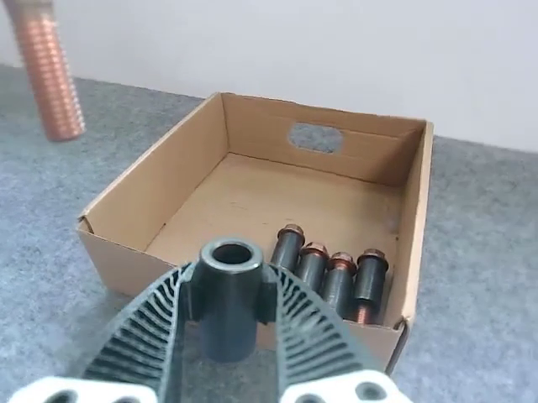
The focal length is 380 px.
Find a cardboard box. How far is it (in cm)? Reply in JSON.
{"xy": [227, 174], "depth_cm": 37.2}
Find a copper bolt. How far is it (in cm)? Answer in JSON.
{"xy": [39, 50], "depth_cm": 7.5}
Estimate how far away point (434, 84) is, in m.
0.377
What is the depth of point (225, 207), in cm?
33.3
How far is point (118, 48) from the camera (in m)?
0.509
